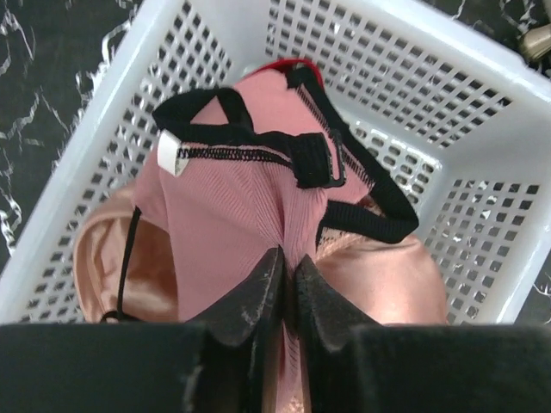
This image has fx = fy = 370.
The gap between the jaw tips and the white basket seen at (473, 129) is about 183 millimeters.
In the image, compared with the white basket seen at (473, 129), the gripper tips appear lower.
